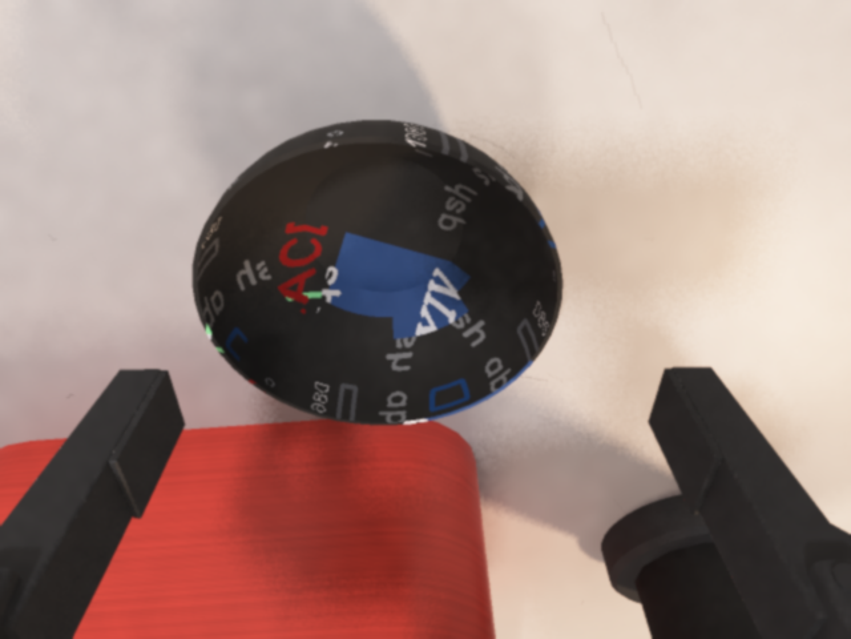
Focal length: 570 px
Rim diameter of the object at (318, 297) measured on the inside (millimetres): 88
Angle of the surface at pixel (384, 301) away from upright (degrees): 49
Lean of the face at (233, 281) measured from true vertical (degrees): 24
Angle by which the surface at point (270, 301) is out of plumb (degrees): 35
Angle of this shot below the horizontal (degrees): 49
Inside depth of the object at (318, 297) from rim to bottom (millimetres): 37
